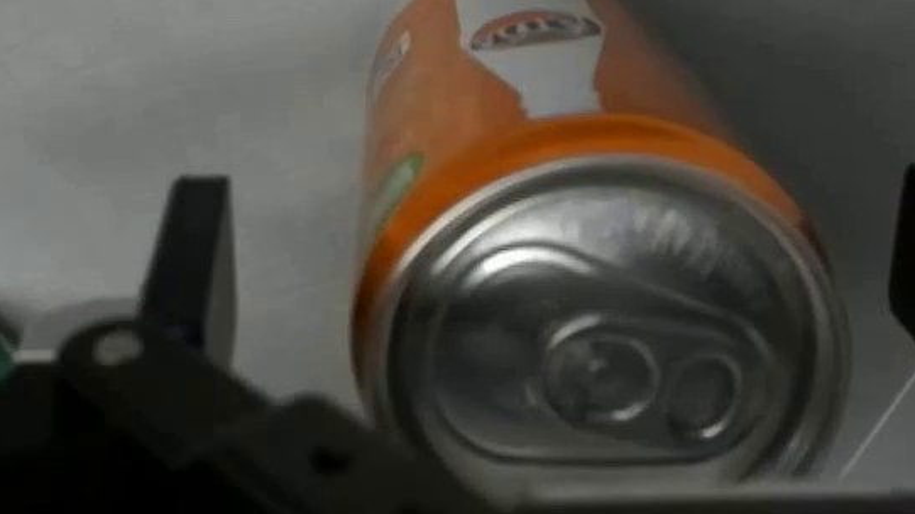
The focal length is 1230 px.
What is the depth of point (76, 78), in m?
0.241
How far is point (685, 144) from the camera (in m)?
0.134
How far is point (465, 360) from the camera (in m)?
0.137
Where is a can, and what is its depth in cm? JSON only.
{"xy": [596, 311], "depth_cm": 13.4}
